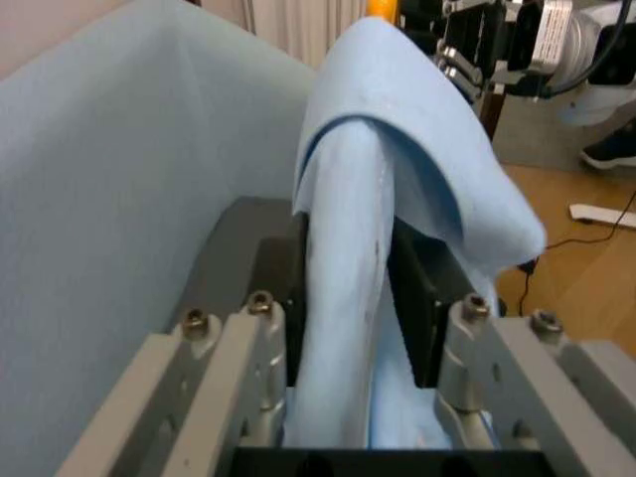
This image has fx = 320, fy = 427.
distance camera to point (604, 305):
101.9 centimeters
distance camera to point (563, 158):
140.3 centimeters
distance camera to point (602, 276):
107.3 centimeters
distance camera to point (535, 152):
143.3 centimeters
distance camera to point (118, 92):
51.0 centimeters
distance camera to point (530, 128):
152.7 centimeters
